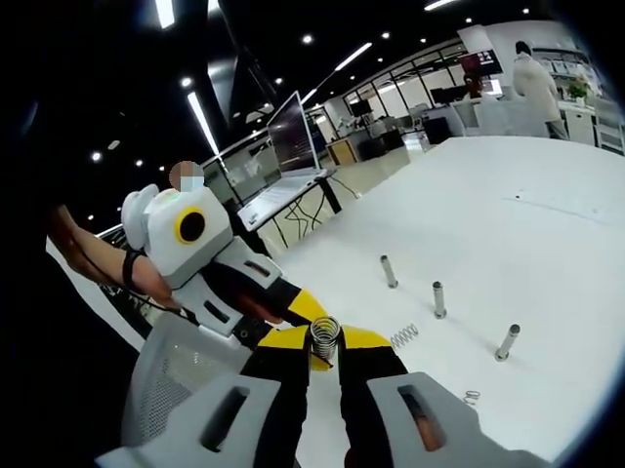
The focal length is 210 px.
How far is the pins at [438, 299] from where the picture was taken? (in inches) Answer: 8.0 in
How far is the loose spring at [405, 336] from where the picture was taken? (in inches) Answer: 8.7 in
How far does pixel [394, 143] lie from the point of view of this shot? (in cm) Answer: 461.2 cm
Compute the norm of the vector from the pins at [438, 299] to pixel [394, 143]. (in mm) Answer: 5338 mm
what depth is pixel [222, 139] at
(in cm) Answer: 475.3 cm
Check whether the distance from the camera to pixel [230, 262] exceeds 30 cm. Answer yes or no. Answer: no
